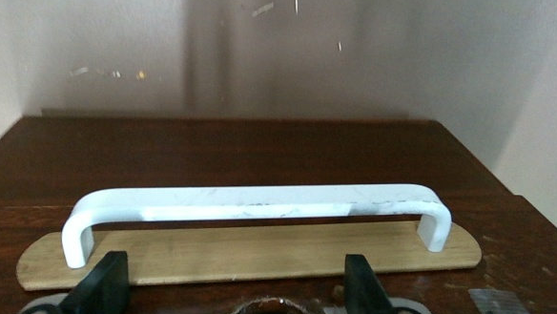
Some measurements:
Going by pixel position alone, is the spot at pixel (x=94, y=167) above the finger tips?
yes
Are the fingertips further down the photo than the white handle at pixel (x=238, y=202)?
yes
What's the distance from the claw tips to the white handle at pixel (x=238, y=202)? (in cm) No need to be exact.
3 cm
